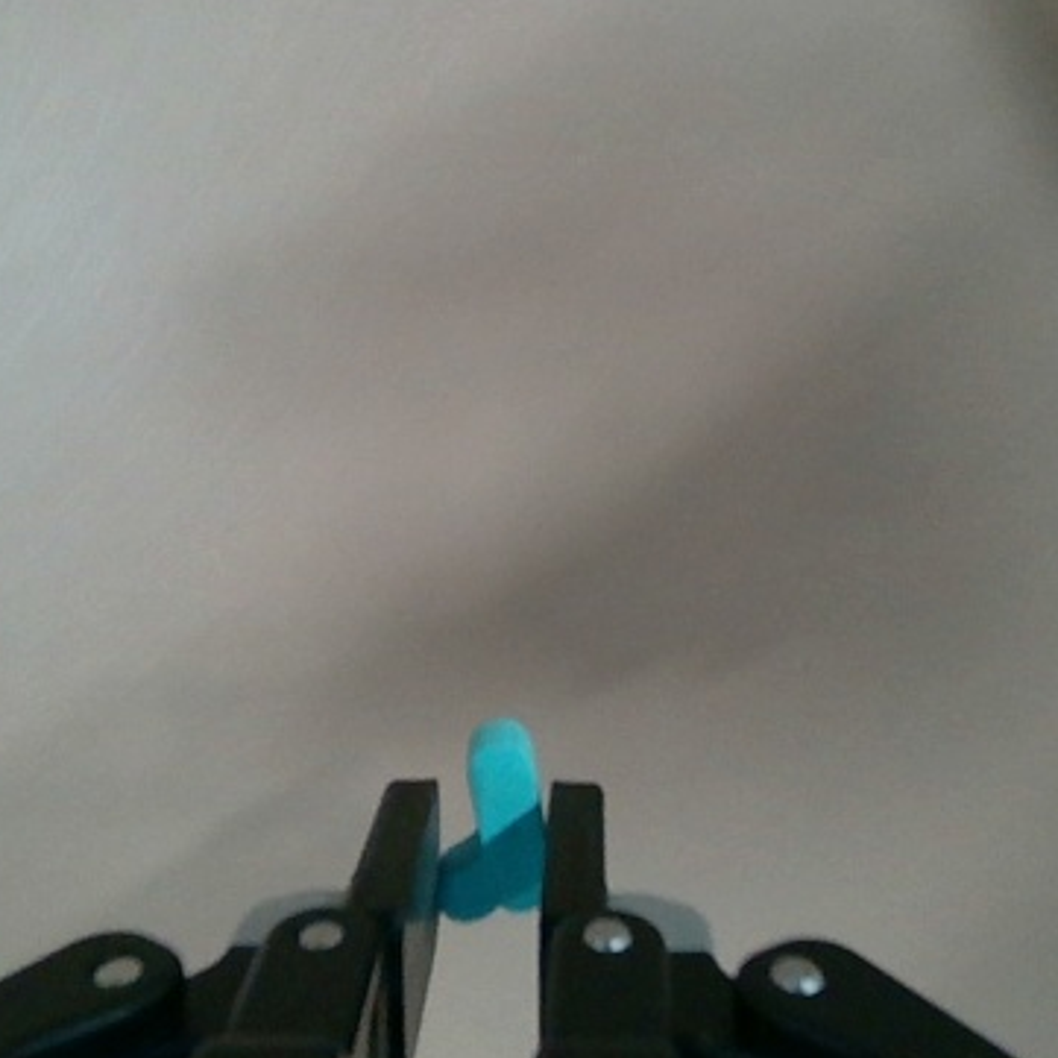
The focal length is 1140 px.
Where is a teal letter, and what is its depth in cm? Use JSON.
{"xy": [493, 827], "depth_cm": 15.8}
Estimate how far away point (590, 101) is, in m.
0.203
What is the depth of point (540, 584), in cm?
21.9
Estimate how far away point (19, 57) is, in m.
0.185
